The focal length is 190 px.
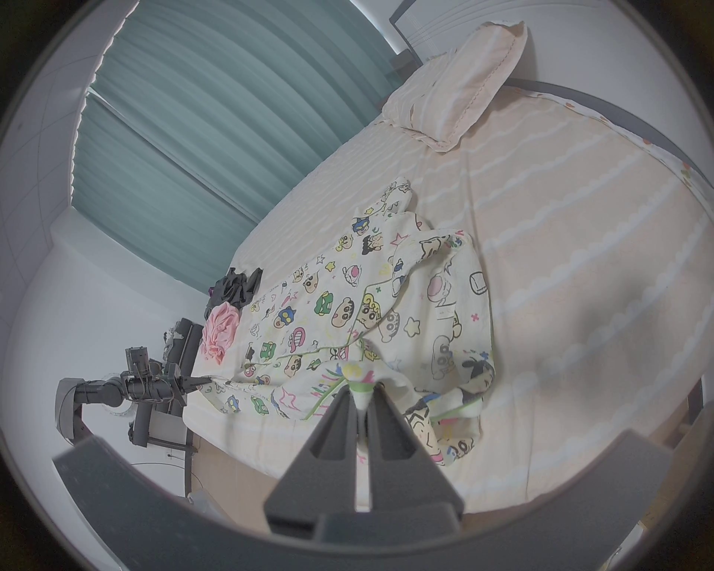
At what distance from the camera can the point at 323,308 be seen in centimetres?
34.1

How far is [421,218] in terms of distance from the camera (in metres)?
0.274

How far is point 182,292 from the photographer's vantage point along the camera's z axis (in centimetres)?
198.4

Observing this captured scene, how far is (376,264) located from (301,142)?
1451mm

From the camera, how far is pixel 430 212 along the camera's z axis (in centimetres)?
29.1

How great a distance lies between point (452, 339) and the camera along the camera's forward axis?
6.96 inches

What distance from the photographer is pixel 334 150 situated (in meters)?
1.284

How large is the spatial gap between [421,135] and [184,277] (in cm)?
289.5

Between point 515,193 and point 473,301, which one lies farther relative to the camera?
point 515,193

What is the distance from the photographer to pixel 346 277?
342 millimetres

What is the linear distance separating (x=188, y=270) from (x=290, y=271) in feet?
7.743

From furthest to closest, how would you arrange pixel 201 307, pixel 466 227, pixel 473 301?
pixel 201 307 → pixel 466 227 → pixel 473 301

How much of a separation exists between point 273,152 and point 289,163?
155 mm

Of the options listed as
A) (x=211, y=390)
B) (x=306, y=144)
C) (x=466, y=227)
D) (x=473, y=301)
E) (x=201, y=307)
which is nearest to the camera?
(x=473, y=301)

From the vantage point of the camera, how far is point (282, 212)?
1.042 metres

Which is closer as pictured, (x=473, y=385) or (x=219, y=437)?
(x=473, y=385)

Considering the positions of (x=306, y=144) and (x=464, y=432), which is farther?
(x=306, y=144)

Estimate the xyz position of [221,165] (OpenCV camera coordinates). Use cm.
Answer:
(-109.7, -98.6, 121.1)

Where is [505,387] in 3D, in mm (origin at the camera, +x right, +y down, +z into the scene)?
(136, 92, 134)

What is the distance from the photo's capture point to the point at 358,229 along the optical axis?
0.380 metres

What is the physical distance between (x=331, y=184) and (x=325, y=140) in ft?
2.876

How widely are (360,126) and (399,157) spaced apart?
109.8 cm

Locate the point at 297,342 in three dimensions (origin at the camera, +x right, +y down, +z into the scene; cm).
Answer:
(-11.0, 10.6, 34.4)
